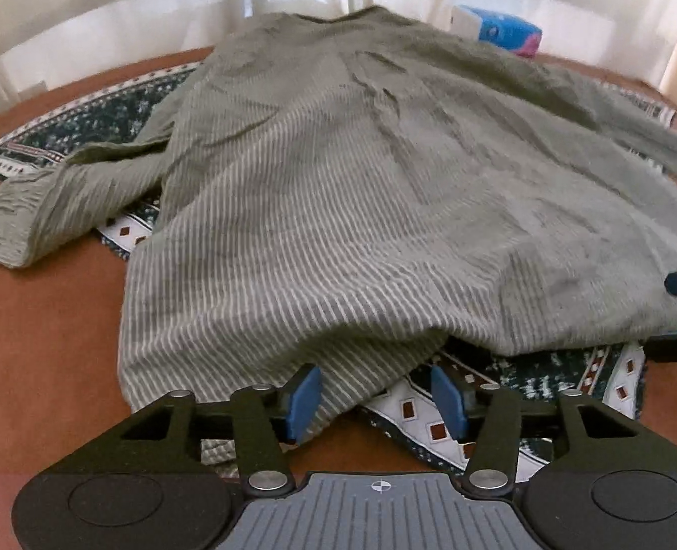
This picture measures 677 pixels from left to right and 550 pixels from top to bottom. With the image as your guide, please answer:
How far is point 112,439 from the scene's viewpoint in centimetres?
6.6

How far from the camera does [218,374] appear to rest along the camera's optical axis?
154mm

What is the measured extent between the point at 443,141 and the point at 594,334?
0.177 meters

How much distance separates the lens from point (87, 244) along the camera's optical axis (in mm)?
220

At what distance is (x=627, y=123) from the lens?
0.320 metres

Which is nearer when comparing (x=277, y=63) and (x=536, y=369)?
(x=536, y=369)

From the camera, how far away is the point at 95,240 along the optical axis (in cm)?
22.2

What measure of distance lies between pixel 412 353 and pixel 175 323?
0.113 meters

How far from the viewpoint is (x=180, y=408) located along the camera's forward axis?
3.38 inches

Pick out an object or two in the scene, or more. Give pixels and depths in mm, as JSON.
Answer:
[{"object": "blue tissue box", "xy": [496, 31], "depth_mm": 432}, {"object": "grey-green striped long-sleeved shirt", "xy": [363, 181], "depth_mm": 235}, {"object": "patterned mat", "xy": [87, 125], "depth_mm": 311}]

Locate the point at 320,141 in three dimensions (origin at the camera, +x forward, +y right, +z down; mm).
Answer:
(250, -14, -94)

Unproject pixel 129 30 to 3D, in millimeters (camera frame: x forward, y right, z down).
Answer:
(390, -317, -352)

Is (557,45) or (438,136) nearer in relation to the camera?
(438,136)

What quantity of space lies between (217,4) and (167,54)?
4.09 inches

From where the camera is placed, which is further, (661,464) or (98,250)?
(98,250)

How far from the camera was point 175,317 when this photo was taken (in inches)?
6.77

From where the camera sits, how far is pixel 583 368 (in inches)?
6.62

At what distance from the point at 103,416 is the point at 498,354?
205 mm
